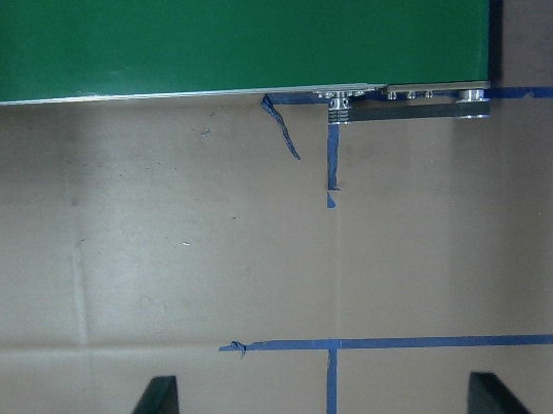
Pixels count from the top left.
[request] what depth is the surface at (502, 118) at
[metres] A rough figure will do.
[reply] I'd say 0.44 m.
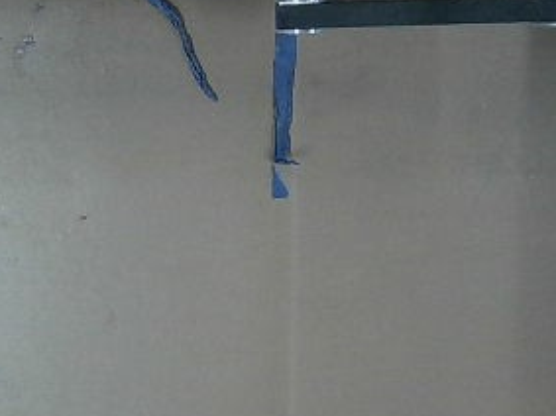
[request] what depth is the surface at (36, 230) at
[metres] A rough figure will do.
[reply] I'd say 0.42 m.
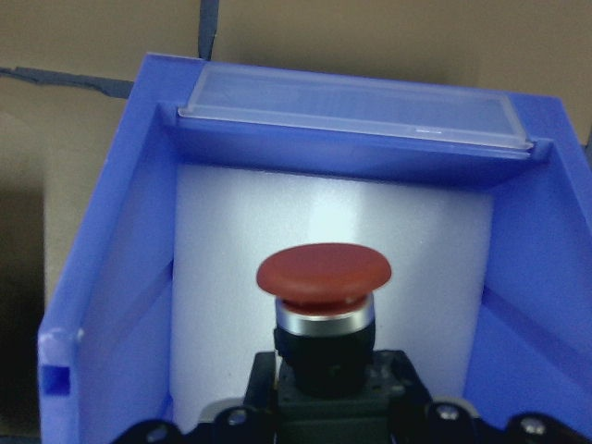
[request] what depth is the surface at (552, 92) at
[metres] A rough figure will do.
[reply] I'd say 0.26 m.
